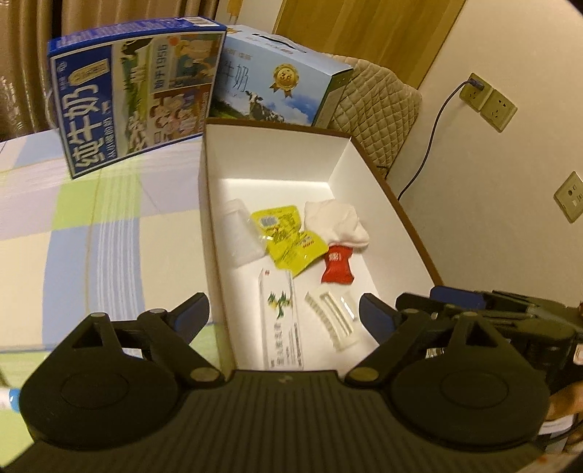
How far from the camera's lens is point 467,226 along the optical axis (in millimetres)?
657

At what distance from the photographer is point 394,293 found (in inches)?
14.10

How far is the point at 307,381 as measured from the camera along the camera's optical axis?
0.058 m

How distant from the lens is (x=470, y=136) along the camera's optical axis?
597mm

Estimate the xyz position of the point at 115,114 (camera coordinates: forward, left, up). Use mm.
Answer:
(331, 262, 181)

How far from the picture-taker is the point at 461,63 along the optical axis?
54.7 cm

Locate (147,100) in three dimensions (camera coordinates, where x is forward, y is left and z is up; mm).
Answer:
(357, 219, 209)

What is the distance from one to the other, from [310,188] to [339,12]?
0.420 meters

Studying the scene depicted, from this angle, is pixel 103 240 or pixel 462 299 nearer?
pixel 462 299

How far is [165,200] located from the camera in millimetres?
387

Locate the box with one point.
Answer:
(394, 204)

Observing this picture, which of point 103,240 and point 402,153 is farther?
point 402,153

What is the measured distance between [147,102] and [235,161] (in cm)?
18.1

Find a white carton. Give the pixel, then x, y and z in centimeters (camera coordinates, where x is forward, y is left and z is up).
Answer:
(282,328), at (29.4, 0.3, -10.9)

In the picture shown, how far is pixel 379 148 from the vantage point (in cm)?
77.4

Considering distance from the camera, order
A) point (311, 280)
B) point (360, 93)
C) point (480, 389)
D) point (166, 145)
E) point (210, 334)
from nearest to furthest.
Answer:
point (480, 389) → point (210, 334) → point (311, 280) → point (166, 145) → point (360, 93)

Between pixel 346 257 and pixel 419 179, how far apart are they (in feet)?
1.867

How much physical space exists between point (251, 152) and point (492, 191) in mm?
630

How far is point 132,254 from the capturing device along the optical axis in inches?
12.56
